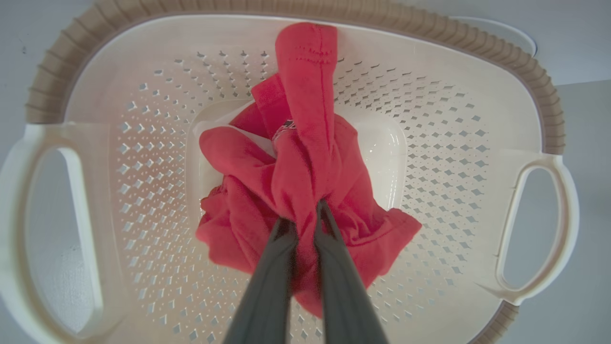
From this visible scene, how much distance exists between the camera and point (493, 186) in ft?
0.54

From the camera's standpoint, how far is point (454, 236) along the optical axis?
19.2 centimetres

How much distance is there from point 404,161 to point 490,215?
3.30 inches

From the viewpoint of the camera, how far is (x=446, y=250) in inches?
7.74

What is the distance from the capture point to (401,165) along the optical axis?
9.16 inches

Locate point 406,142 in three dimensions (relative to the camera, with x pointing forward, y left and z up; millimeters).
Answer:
(221, -97, 24)

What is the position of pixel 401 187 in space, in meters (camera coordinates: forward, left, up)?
(0.235, -0.097, -0.020)

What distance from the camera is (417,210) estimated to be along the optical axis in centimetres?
22.0

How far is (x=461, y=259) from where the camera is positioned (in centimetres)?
18.6

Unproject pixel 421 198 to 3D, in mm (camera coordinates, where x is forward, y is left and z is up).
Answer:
(216, -109, -29)

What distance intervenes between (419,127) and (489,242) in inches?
4.06

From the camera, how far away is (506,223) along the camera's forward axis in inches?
6.14

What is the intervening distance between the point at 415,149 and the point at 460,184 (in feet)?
0.16

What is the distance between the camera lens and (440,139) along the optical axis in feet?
0.62

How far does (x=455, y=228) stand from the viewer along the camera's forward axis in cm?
19.1
